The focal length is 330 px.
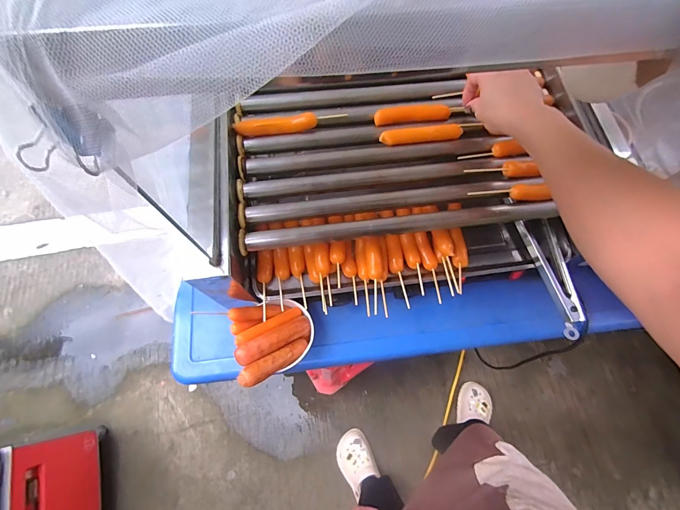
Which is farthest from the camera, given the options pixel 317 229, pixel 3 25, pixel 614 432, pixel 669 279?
pixel 614 432

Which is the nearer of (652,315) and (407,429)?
(652,315)

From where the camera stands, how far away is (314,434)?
109.2cm

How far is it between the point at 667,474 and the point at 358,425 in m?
1.034

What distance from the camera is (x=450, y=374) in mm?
1155

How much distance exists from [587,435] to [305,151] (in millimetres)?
1343

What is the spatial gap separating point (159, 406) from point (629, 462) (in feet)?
5.242

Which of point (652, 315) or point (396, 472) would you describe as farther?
point (396, 472)

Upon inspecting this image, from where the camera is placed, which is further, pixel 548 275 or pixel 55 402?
pixel 55 402

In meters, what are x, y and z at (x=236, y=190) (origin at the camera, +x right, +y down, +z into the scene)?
(-0.135, -0.083, 0.422)

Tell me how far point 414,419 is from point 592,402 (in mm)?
648

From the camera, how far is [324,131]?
18.56 inches

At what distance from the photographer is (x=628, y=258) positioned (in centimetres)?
28.0

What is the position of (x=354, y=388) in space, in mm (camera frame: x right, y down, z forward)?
(51, 466, 1139)

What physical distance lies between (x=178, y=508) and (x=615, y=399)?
4.897 ft

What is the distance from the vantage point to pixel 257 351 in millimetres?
449

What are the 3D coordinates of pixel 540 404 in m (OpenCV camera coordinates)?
(0.696, 0.517, 1.134)

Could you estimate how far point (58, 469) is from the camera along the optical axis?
0.840 m

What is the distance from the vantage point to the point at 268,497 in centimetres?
101.8

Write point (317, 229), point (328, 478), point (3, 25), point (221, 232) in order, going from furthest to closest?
point (328, 478)
point (317, 229)
point (221, 232)
point (3, 25)

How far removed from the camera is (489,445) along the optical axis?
61.1 cm

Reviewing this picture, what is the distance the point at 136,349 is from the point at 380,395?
889 mm

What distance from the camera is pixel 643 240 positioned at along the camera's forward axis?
0.892ft
